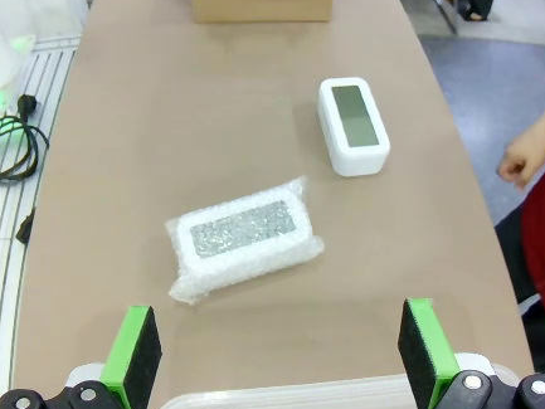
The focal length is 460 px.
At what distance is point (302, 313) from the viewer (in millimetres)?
494

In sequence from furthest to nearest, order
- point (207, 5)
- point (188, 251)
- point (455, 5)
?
point (455, 5) → point (207, 5) → point (188, 251)

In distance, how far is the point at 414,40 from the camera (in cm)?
75.2

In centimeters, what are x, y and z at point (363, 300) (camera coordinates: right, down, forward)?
(10.2, 10.8, 50.4)

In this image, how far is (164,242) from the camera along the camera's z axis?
53.4 centimetres

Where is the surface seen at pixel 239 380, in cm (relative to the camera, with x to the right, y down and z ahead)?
(-3.4, 18.3, 45.2)

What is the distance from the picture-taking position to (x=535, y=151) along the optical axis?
2.023 ft

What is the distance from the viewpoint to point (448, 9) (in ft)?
7.625

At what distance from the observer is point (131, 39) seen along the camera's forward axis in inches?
28.64

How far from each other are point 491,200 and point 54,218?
1620 mm

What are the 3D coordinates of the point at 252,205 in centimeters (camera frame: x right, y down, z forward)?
(-2.2, 0.1, 50.0)

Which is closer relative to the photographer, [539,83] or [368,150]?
[368,150]

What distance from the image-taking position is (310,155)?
1.994 feet

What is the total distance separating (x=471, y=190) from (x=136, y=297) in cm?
45.0

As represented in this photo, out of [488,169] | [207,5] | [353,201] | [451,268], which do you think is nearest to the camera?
[451,268]

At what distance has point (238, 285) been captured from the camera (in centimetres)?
51.0

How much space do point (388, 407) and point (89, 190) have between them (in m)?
0.442

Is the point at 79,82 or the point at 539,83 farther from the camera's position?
the point at 539,83

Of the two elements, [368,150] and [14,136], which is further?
[14,136]

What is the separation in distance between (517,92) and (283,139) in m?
1.906

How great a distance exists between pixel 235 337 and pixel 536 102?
2139mm

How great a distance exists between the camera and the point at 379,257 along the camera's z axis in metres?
0.533

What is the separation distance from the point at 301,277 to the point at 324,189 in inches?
4.91
